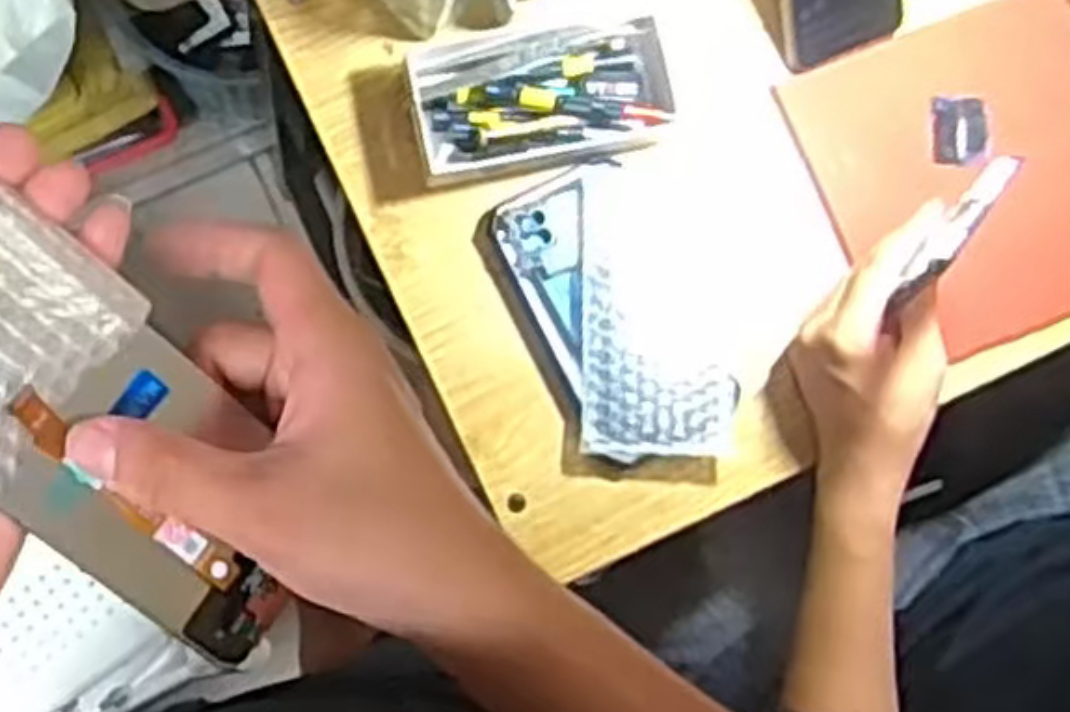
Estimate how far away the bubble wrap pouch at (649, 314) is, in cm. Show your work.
Edges: (649, 163), (660, 458)
Actual span ≈ 17.9 cm
Apparent span = √((660 - 649)² + (458 - 163)²) = 295 px
Focal length ≈ 1260 px
Distance = focal length · actual span / apparent span = 1260 · 17.9 / 295 = 76.5 cm
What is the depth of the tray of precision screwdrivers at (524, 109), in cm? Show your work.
Edges: (413, 118), (668, 72)
Actual span ≈ 15.7 cm
Apparent span = √((668 - 413)² + (118 - 72)²) = 259 px
Distance = focal length · actual span / apparent span = 1260 · 15.7 / 259 = 76.4 cm
